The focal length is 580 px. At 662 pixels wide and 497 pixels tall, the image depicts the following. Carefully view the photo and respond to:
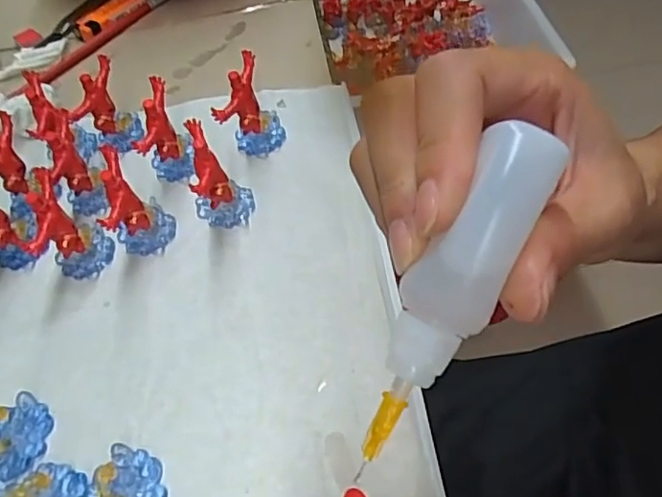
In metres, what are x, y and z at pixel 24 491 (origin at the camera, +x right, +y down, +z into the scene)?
(-0.125, 0.099, 0.236)

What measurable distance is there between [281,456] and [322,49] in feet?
0.971

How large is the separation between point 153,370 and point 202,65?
0.830ft

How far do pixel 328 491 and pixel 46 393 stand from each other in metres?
0.140

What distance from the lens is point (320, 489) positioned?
23.2 cm

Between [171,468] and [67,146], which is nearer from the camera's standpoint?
[171,468]

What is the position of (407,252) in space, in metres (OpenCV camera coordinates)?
(0.019, 0.001, 0.146)

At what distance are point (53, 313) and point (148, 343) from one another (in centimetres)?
6.0

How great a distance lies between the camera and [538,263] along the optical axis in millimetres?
133

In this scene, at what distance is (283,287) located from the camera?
0.291 metres

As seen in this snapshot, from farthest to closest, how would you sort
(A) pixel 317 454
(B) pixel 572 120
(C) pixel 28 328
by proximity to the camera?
(C) pixel 28 328
(A) pixel 317 454
(B) pixel 572 120

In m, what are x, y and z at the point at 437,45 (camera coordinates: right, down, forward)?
(0.140, -0.268, 0.771)

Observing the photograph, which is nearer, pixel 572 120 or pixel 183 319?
pixel 572 120

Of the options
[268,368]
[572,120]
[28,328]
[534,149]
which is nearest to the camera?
[534,149]

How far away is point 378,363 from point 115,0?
1.310 ft

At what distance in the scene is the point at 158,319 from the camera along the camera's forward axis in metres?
0.290

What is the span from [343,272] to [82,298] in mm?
138

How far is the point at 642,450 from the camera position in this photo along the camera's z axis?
25.8 centimetres

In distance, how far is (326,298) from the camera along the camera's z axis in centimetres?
28.6

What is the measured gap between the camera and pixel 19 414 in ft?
0.858

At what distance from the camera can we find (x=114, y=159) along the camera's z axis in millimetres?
307

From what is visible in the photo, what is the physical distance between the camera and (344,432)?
0.244 m

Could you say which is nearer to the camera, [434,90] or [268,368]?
[434,90]
